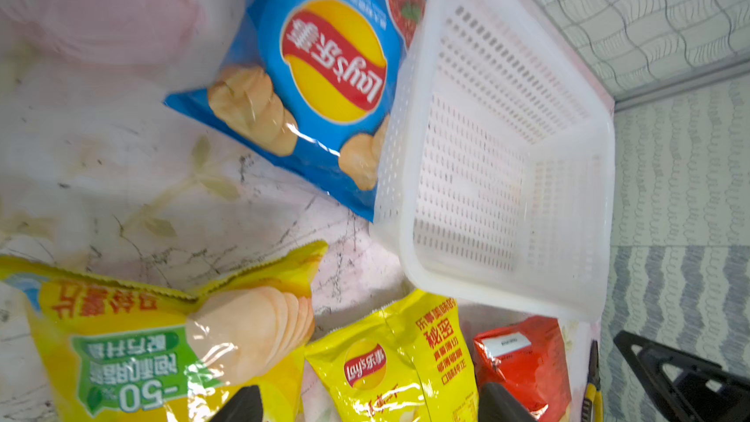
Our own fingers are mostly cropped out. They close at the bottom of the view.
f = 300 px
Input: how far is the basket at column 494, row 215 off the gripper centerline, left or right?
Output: 17.7 cm to the right
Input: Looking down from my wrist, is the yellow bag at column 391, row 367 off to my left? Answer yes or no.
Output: no
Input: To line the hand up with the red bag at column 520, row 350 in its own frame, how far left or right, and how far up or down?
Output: 17.8 cm to the right and 18.4 cm down
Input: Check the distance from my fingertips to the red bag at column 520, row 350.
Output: ~32.0 cm
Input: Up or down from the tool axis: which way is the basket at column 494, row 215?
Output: down
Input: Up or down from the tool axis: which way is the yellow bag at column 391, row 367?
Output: down
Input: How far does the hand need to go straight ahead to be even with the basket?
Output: ~32.6 cm
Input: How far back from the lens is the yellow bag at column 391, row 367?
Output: ~26.2 cm
